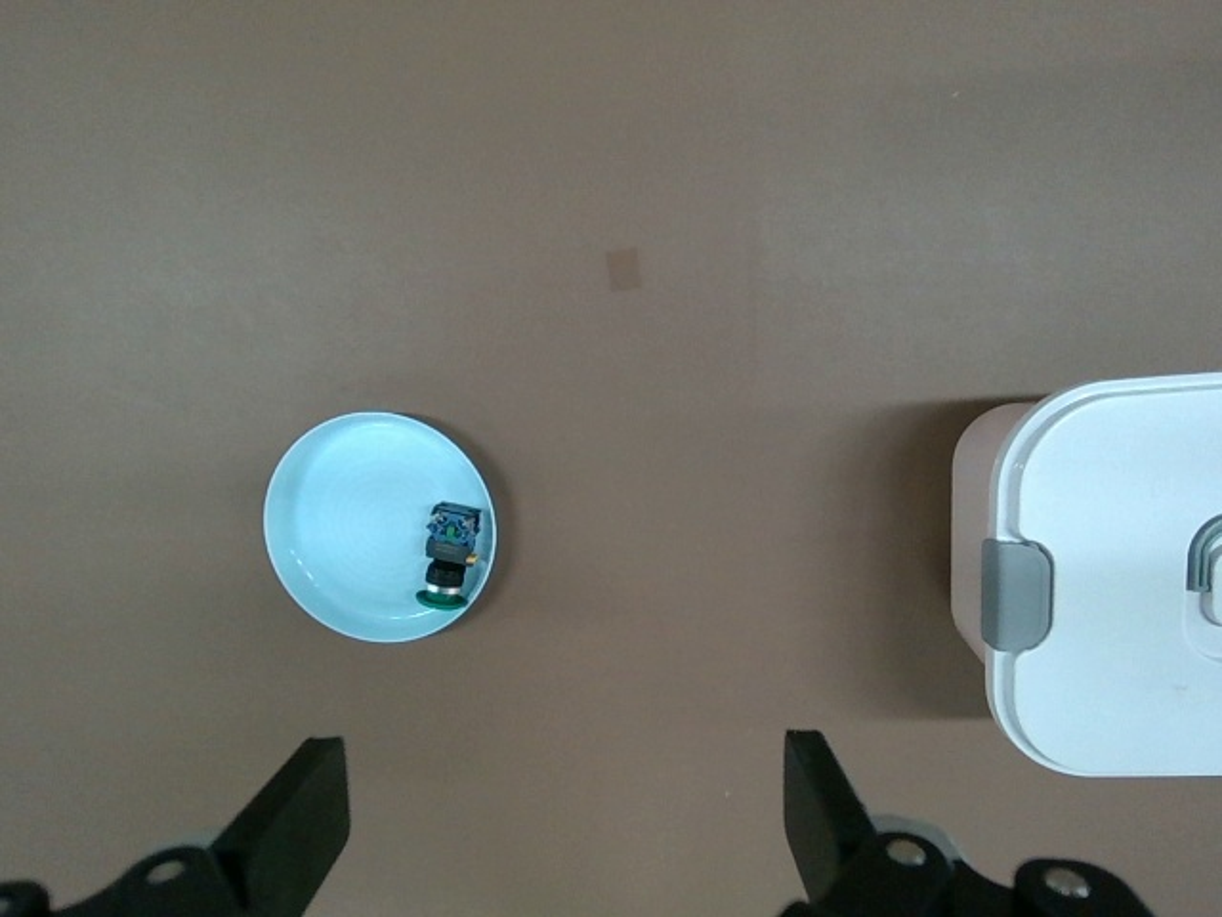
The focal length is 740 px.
(1) Tell me how wide the light-blue plate at pixel (346, 526) is.
Solution: Close to 18.4 centimeters.
(2) Please tell me how long the grey clip at pixel (1012, 595) is.
Solution: About 6.6 centimeters, I think.
(3) Out of the light-blue plate at pixel (346, 526) and the grey clip at pixel (1012, 595), which is closer in?
Solution: The grey clip is closest.
